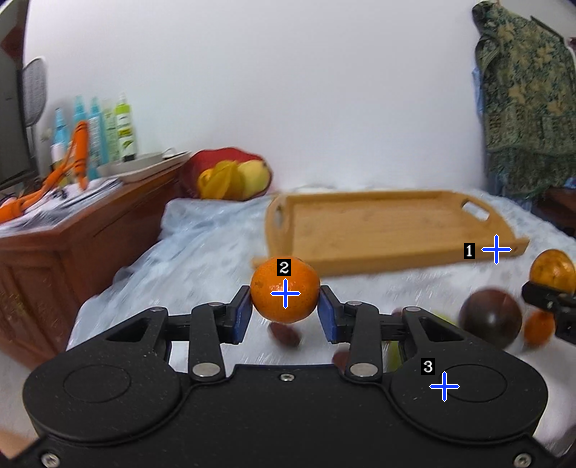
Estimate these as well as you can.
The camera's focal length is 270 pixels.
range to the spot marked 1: 10.6 inches.
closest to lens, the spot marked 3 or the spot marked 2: The spot marked 3.
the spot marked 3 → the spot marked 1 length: 12.7 inches.
